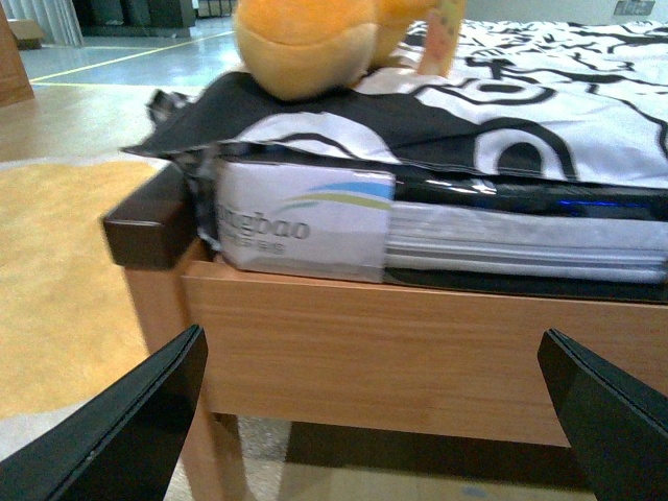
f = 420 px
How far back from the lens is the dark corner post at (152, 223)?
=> 0.251 meters from the camera.
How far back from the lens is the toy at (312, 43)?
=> 0.259 meters from the camera.
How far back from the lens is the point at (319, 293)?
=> 0.287 meters from the camera.
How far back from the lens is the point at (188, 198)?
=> 0.285 meters from the camera.
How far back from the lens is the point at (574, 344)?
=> 0.091 meters from the camera.
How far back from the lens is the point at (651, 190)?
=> 0.243 meters from the camera.
